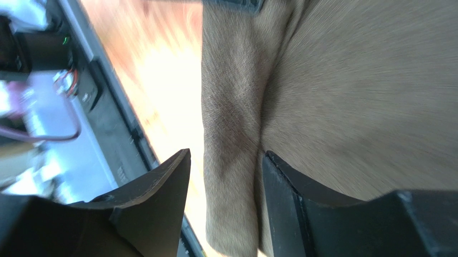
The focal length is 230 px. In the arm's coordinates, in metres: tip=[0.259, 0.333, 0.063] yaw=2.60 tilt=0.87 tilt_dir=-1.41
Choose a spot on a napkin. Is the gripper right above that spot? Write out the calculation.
Napkin: pixel (234, 134)
Spot straight below the gripper: (261, 136)
Error right in the image ≈ -0.015 m
Error up in the image ≈ 0.004 m
Image right, in the arm's axes = (cos(yaw), sin(yaw)) = (cos(2.60), sin(2.60)) = (-0.857, 0.516)
Image up, in the arm's axes = (-sin(yaw), cos(yaw)) = (-0.516, -0.857)
Move = error right × image right + error up × image up = -0.015 × (-0.857, 0.516) + 0.004 × (-0.516, -0.857) = (0.011, -0.011) m
Goal = tip + move = (0.259, 0.333) + (0.011, -0.011) = (0.270, 0.322) m
Length of the move = √(0.011² + (-0.011)²) = 0.016 m
Lined up (within 0.02 m)? 0.016 < 0.02, so yes
